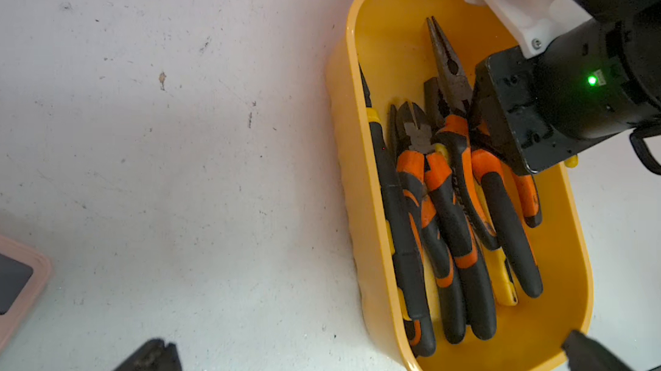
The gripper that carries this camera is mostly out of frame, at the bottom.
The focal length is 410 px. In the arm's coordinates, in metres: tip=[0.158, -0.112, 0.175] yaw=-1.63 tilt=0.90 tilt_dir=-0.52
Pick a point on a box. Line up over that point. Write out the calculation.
Box: pixel (400, 38)
Where the gripper would land: (224, 311)
Error right in the image ≈ 0.115 m
Error up in the image ≈ 0.188 m
Image right, in the arm's axes = (cos(yaw), sin(yaw)) = (cos(-1.63), sin(-1.63)) = (-0.059, -0.998)
Image up, in the arm's axes = (-sin(yaw), cos(yaw)) = (0.998, -0.059)
Move = error right × image right + error up × image up = 0.115 × (-0.059, -0.998) + 0.188 × (0.998, -0.059) = (0.181, -0.126) m
New position = tip + move = (0.158, -0.112) + (0.181, -0.126) = (0.339, -0.238) m
Distance to move = √(0.181² + (-0.126)²) = 0.221 m
Already lined up (within 0.02 m)? 0.221 ≥ 0.02, so no
